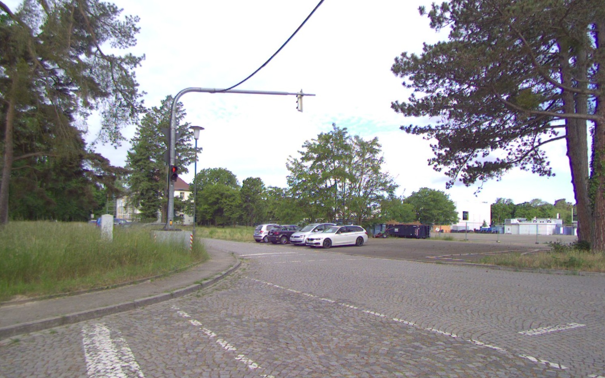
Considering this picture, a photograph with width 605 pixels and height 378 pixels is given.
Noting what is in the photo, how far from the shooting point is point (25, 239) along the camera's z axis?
7.87 meters

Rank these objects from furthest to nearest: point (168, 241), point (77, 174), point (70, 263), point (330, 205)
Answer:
1. point (330, 205)
2. point (77, 174)
3. point (168, 241)
4. point (70, 263)

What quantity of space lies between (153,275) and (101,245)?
1474 millimetres

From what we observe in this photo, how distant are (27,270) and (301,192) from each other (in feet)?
90.5

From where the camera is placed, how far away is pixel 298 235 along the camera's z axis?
28.4m

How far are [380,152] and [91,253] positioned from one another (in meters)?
37.1

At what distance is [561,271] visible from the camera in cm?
1407

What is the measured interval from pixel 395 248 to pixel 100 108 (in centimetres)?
1712

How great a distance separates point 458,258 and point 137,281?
13002 mm

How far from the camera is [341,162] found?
35.5 meters

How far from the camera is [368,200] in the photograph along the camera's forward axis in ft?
127

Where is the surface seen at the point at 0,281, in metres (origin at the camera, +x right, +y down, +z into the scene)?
(-5.40, 1.58, 6.73)

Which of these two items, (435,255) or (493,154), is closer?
(435,255)

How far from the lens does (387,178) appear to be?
41893mm

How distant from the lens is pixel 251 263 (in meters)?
14.7

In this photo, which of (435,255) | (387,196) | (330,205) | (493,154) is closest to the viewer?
(435,255)

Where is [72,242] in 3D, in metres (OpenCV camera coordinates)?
(-5.81, 1.28, 9.69)

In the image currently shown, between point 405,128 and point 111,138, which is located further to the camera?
point 405,128

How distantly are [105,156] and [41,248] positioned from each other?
1969 centimetres

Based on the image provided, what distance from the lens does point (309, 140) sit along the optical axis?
4015 cm

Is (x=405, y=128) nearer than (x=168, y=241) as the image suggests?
No

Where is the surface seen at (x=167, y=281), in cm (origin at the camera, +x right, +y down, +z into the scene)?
(-328, 215, 945)

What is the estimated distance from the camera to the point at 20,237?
8583 millimetres
